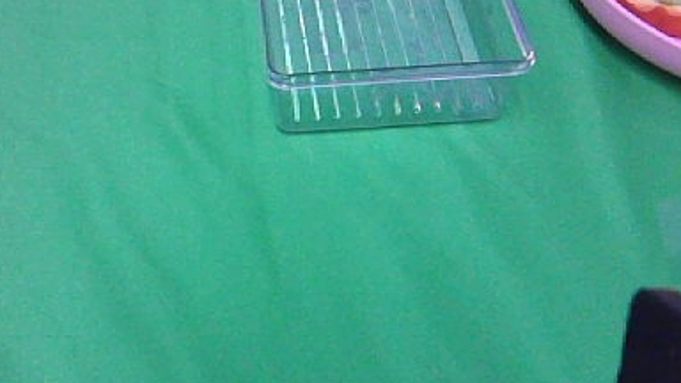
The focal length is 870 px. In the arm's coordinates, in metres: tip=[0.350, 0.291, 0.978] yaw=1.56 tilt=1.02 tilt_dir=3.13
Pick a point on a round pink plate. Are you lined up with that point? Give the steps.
Round pink plate: pixel (662, 54)
Where the gripper would land if it went straight down: below the picture
Error right in the picture ≈ 0.218 m
Error up in the picture ≈ 0.272 m
Picture right, in the arm's axes = (cos(yaw), sin(yaw)) = (cos(1.56), sin(1.56)) = (0.011, 1.000)
Picture up, in the arm's axes = (-sin(yaw), cos(yaw)) = (-1.000, 0.011)
Move = error right × picture right + error up × picture up = 0.218 × (0.011, 1.000) + 0.272 × (-1.000, 0.011) = (-0.270, 0.221) m
New position = tip + move = (0.350, 0.291) + (-0.270, 0.221) = (0.080, 0.512) m
Length of the move = √((-0.270)² + 0.221²) = 0.349 m
Lined up (within 0.02 m)? 0.349 ≥ 0.02, so no
